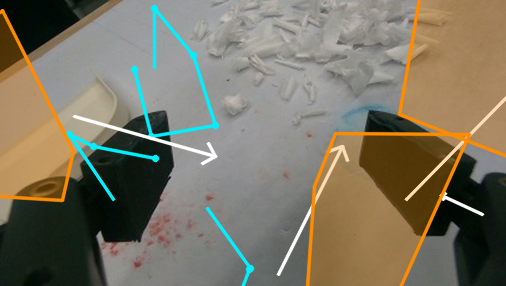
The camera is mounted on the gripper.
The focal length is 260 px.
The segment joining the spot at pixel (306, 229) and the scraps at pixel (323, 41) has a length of 13 centimeters.
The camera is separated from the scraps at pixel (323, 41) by 19 centimeters.
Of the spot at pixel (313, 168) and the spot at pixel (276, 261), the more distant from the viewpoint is the spot at pixel (313, 168).
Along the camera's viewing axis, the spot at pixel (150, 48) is 26 centimeters out.
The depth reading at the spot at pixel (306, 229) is 12 centimeters.
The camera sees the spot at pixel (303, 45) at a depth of 20 centimeters.
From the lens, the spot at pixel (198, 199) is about 15 centimeters away.
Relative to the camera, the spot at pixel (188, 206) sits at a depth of 15 centimeters.
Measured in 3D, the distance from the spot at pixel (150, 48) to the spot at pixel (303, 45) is 16 centimeters.
